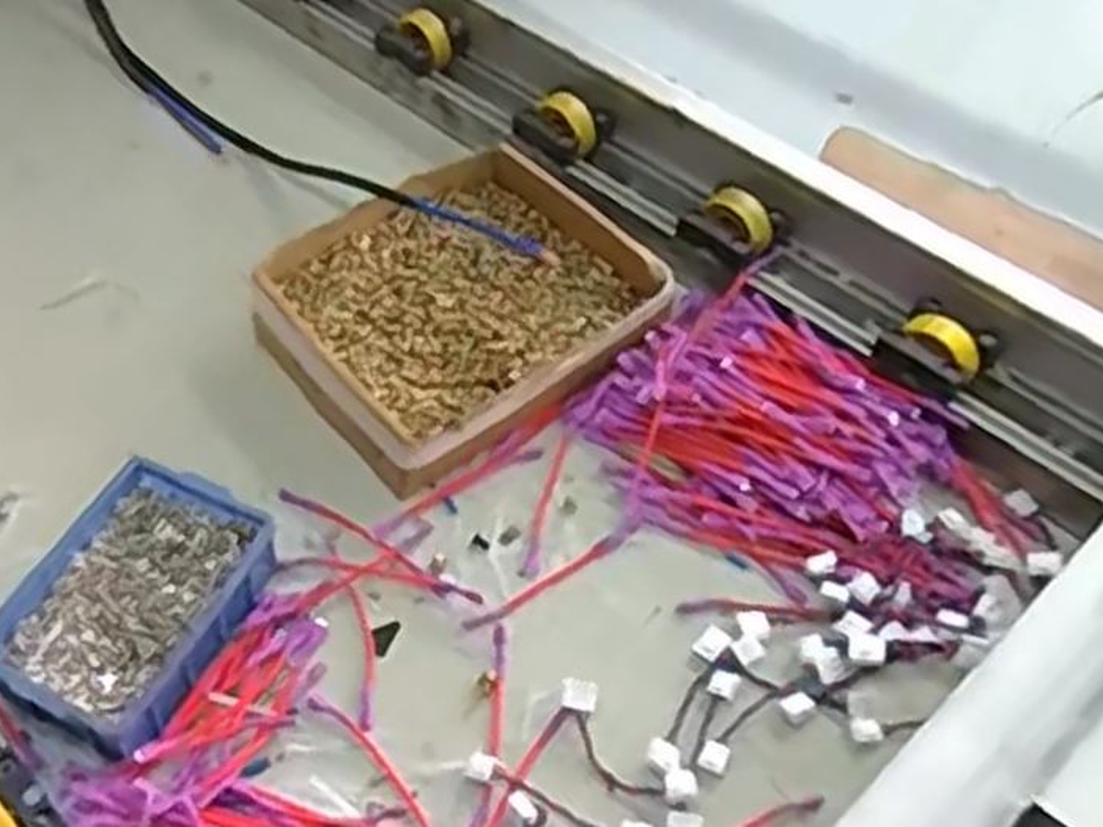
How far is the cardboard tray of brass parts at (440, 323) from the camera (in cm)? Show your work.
Edge pixels: (315, 411), (610, 219)
Actual size ~ 22.6 cm
Size in the image = sqrt((610 - 315)**2 + (411 - 219)**2) = 352 px
Focal length ~ 1220 px
Depth = focal length * actual size / size in the image = 1220 * 22.6 / 352 = 78.3 cm
